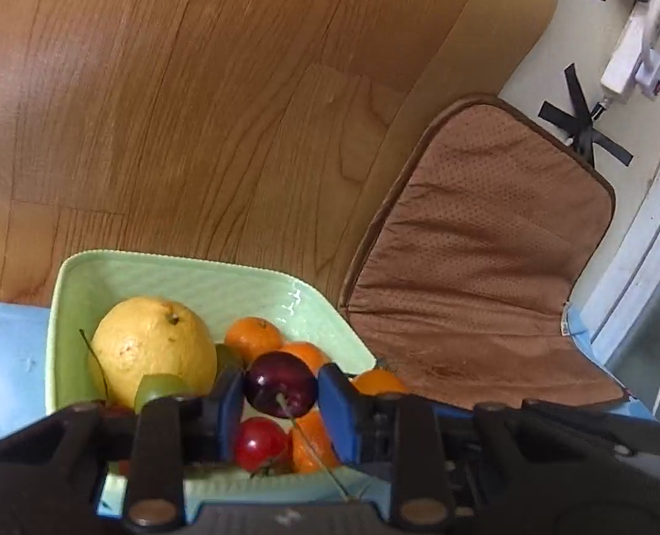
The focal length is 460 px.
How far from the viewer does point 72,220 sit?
0.947 feet

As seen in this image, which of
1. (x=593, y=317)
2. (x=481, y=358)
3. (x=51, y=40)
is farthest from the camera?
(x=593, y=317)

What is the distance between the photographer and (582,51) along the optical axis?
38.9 cm

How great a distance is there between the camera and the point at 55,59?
0.721ft

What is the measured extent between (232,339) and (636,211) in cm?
64.2

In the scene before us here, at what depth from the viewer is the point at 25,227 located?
27.2 cm

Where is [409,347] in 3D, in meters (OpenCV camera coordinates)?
(0.068, 0.068, 0.384)

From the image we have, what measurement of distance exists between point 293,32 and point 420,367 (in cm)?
26.7

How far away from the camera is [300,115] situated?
0.314m

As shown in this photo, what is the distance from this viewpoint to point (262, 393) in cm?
14.3

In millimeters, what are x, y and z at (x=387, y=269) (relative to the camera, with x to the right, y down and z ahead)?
(51, 2, 410)

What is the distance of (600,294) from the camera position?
64.8 centimetres

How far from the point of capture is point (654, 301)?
58.3cm

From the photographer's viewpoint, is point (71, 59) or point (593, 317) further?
point (593, 317)

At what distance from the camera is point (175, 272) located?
0.284 meters

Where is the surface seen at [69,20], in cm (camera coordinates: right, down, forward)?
(-14.9, -14.7, 20.9)

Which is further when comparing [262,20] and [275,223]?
[275,223]

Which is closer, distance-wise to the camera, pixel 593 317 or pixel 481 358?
pixel 481 358

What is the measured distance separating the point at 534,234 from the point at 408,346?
0.204 m

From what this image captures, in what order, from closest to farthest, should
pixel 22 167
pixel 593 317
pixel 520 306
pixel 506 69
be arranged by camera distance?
pixel 22 167 < pixel 506 69 < pixel 520 306 < pixel 593 317

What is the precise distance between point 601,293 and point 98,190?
2.314 ft

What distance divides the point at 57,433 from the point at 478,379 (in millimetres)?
356

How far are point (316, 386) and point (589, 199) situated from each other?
0.482 m
